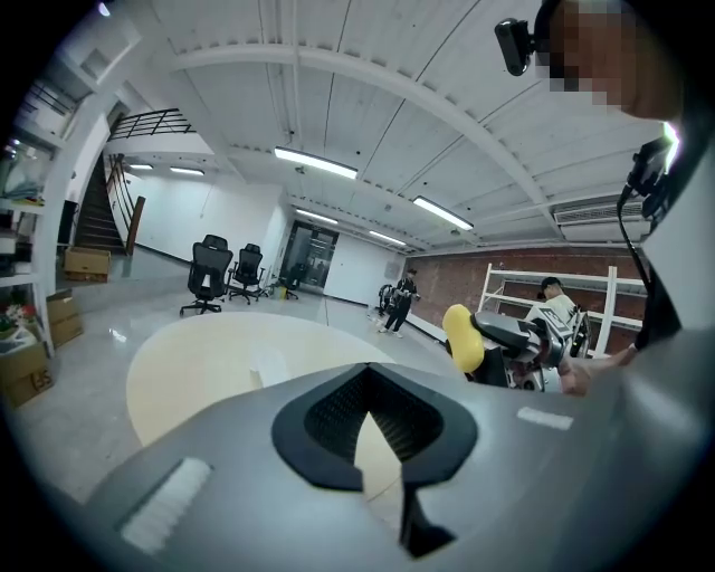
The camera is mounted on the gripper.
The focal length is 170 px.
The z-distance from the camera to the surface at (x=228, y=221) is 349.6 cm.
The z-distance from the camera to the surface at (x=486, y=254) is 358.0 cm.
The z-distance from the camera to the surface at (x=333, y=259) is 549.7 cm.
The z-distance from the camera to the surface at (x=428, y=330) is 465.6 cm.
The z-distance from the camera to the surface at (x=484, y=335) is 17.0 cm.
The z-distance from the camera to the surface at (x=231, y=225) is 353.3 cm.
